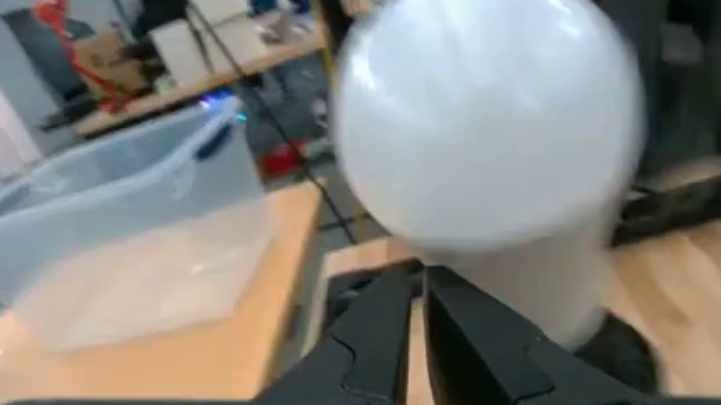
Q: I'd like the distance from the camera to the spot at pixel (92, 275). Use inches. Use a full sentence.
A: The spot at pixel (92, 275) is at a depth of 32.9 inches.
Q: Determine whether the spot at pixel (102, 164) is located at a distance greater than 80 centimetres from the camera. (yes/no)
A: yes
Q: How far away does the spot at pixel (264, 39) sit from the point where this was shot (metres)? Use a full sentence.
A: Seen from the camera, the spot at pixel (264, 39) lies at a depth of 2.659 metres.
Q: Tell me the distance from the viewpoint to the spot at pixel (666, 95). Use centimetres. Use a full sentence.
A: The spot at pixel (666, 95) has a depth from the camera of 17.3 centimetres.
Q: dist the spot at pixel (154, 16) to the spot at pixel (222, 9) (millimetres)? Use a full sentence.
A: The Euclidean distance from the spot at pixel (154, 16) to the spot at pixel (222, 9) measures 569 millimetres.
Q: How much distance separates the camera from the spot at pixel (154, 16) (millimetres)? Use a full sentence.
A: From the viewpoint of this photo, the spot at pixel (154, 16) is 2752 millimetres away.
